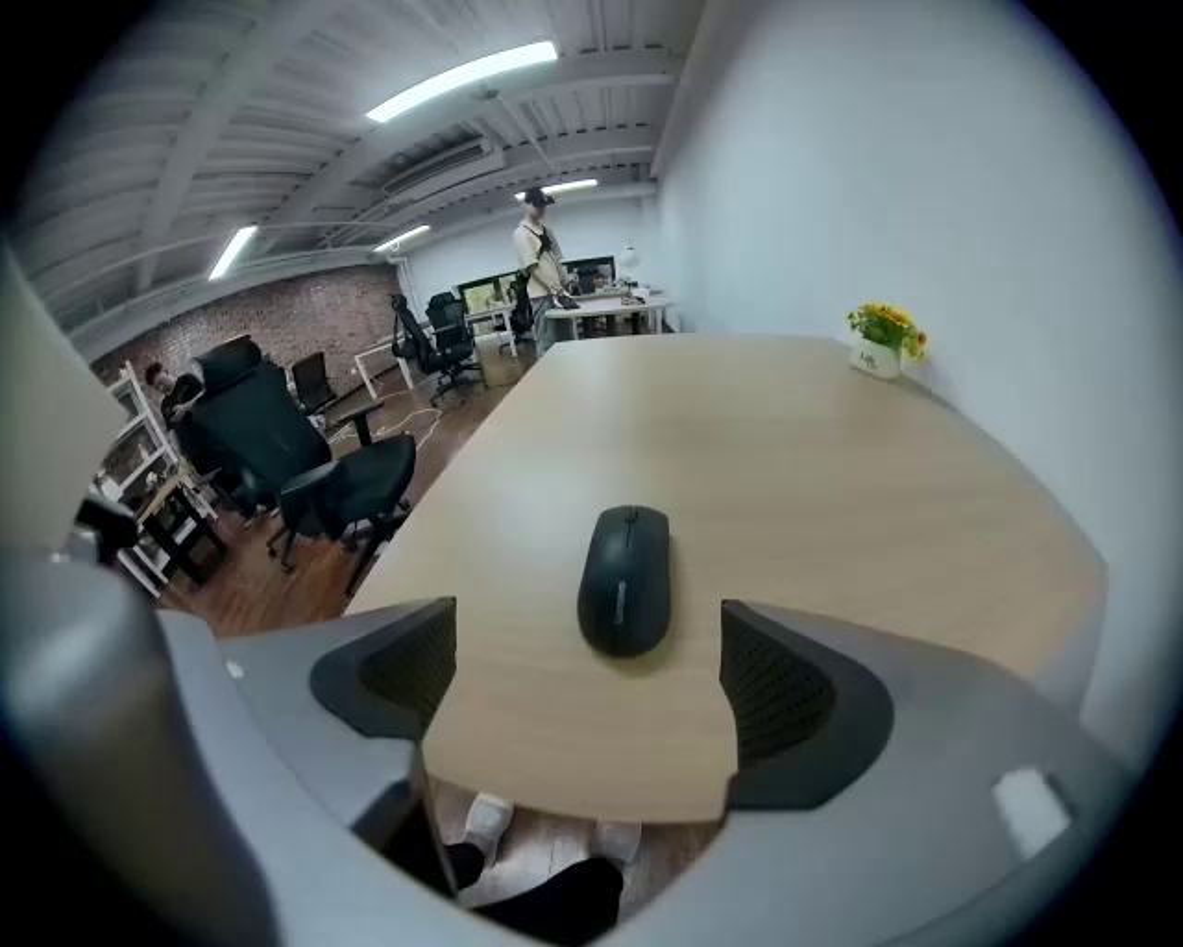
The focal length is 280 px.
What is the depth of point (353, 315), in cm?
412.4
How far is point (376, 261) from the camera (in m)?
4.176
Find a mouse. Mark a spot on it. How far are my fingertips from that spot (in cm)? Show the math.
Where the fingertips would meet: pixel (573, 604), depth ≈ 10.7 cm
Mouse: pixel (625, 570), depth ≈ 16.0 cm
Forward = object depth - fingertip depth = 16.0 - 10.7 = 5.3 cm
Right of the fingertips ≈ 2.7 cm
Down from the fingertips ≈ 0.5 cm
Total distance = √(forward² + right² + down²) = √(5.3² + 2.7² + 0.5²) = 6.0 cm
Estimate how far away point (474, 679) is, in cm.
14.7
